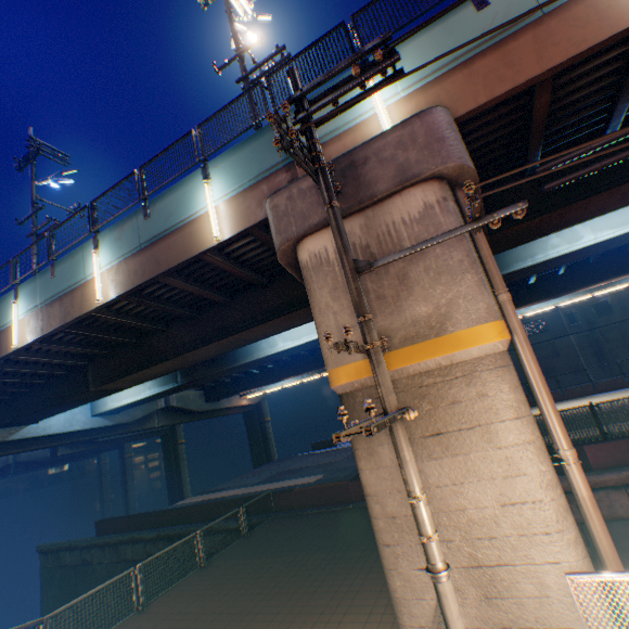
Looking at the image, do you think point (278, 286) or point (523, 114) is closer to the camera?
point (523, 114)

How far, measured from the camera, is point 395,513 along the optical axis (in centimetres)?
592

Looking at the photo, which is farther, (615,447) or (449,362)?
(615,447)

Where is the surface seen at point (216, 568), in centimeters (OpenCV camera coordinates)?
(-335, 866, 1184)

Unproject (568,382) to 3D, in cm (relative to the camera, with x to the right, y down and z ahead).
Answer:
(2845, 755, 3907)

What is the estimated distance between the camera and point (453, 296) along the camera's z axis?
5929mm

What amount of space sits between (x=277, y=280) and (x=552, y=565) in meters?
10.2

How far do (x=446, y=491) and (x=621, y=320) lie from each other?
45.0 meters

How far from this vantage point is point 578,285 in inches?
882

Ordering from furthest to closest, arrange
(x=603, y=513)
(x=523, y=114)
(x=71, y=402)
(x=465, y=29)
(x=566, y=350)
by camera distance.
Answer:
(x=566, y=350) > (x=71, y=402) > (x=603, y=513) > (x=523, y=114) > (x=465, y=29)

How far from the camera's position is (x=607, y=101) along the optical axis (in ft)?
26.2

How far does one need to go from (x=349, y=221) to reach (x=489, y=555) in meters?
6.08

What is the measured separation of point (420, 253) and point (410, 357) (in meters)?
1.88

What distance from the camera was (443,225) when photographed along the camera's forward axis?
20.3 ft

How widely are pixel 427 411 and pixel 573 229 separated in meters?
12.1

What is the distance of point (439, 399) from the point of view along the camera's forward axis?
5.86 meters

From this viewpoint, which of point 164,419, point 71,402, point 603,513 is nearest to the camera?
point 603,513

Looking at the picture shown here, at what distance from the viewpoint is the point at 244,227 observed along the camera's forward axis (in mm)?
9135

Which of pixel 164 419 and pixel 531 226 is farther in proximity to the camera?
pixel 164 419

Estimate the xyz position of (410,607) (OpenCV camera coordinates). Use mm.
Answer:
(1548, 4733, 5635)

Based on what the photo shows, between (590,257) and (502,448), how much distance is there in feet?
74.2

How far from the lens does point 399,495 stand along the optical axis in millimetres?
5932

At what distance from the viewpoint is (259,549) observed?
1267cm
